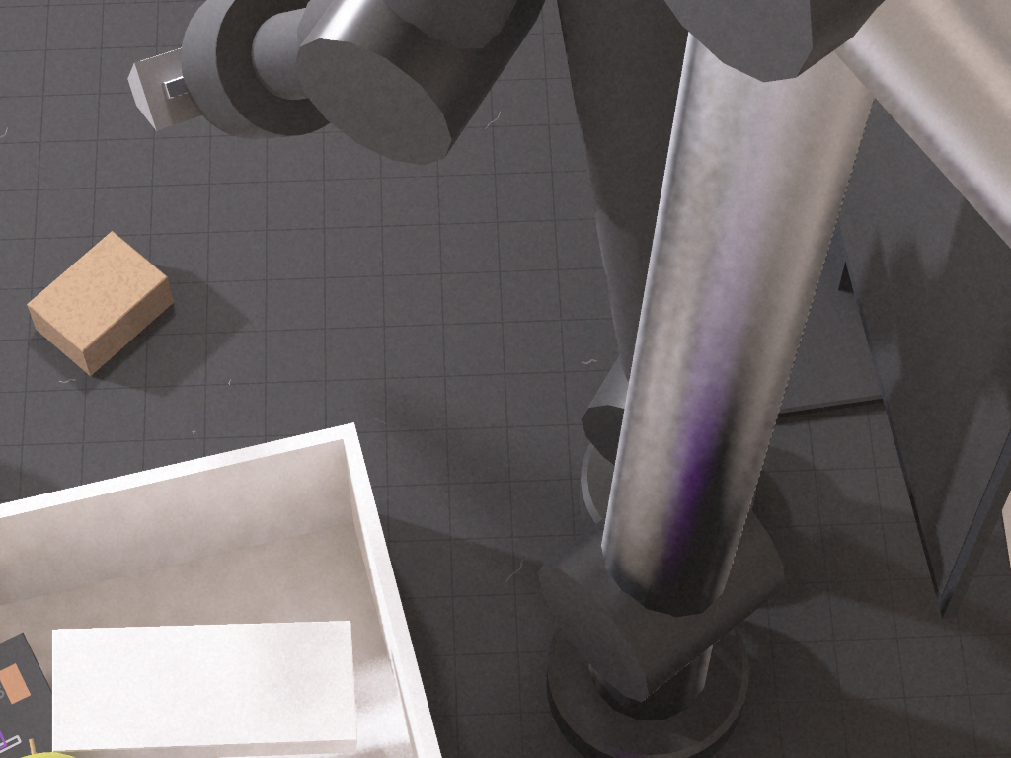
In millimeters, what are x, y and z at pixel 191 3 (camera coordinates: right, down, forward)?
(-225, -268, 1703)

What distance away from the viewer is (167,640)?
1376 mm

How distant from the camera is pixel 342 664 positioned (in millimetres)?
1384

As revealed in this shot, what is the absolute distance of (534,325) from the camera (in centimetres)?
157.8

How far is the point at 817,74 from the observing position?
806 millimetres

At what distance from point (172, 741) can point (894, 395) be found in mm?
470

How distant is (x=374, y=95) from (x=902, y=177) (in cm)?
36.9

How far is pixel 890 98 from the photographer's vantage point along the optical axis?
0.778 m

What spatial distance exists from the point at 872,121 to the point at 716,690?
0.348m

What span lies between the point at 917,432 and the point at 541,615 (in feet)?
0.868

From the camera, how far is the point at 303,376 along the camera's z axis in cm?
156.0

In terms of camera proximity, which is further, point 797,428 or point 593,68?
point 797,428

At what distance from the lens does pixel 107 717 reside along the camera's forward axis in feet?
4.429

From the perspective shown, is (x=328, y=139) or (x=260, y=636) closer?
(x=260, y=636)

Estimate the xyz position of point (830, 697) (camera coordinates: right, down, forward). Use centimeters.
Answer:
(19.9, 19.4, 145.5)

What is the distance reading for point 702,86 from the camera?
847 mm

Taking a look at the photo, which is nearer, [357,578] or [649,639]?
[649,639]

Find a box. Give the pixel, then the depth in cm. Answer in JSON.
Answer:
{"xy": [204, 691], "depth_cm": 136.5}
